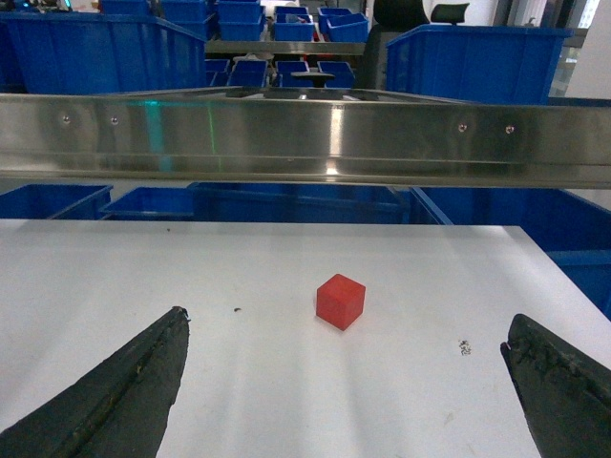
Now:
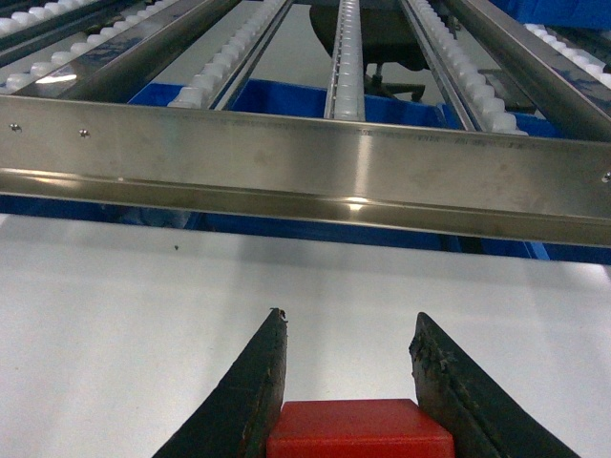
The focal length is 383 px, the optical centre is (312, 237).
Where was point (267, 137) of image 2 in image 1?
[239, 110]
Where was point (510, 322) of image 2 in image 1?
[434, 256]
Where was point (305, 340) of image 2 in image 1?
[273, 272]
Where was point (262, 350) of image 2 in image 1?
on the gripper
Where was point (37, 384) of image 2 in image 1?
[50, 306]
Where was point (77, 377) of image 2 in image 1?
[84, 301]
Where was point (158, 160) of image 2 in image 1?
[164, 135]
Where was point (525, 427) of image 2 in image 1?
on the gripper
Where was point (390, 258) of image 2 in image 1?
[339, 226]
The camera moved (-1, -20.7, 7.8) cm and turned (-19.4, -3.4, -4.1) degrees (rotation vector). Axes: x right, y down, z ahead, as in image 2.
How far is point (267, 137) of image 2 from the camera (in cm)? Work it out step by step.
In image 1: (239, 110)
Lens distortion: small
Without the rotation = (239, 110) rotated by (19.4, 3.4, 4.1) degrees = (267, -63)
Disparity in y = -63 - 137 = -200 px
Pixels from centre = -63 - 237 = -300 px
Depth = (focal length · move down - pixels from centre · move ahead) / disparity = (383 · (-20.7) - (-300) · 7.8) / (-200) = (-7928.1 - (-2340)) / (-200) = -5588.1 / (-200) = 27.9 cm
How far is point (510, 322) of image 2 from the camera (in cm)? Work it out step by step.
In image 1: (434, 256)
Lens distortion: small
Without the rotation = (434, 256) rotated by (19.4, 3.4, 4.1) degrees = (468, 132)
Disparity in y = 132 - 322 = -190 px
Pixels from centre = 132 - 237 = -105 px
Depth = (focal length · move down - pixels from centre · move ahead) / disparity = (383 · (-20.7) - (-105) · 7.8) / (-190) = (-7928.1 - (-819)) / (-190) = -7109.1 / (-190) = 37.4 cm
